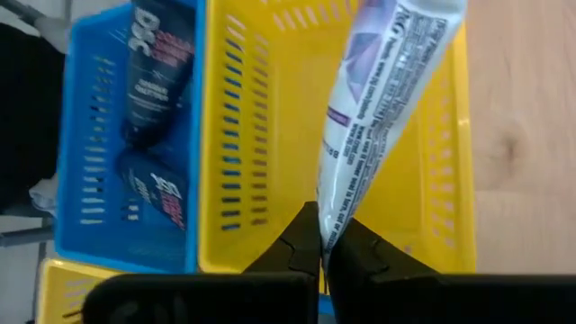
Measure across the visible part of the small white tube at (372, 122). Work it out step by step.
True size ≈ 1.9 cm
Edges: (329, 99), (399, 137)
Apparent size = √((399 - 329)² + (137 - 99)²) = 80 px
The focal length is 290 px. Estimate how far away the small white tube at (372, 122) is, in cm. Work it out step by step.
Distance = focal length × true size / apparent size = 290 × 1.9 / 80 = 6.9 cm
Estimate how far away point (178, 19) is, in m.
0.163
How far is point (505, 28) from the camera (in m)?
0.143
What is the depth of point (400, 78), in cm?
6.3
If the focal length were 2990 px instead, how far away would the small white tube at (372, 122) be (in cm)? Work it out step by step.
Distance = focal length × true size / apparent size = 2990 × 1.9 / 80 = 71.0 cm
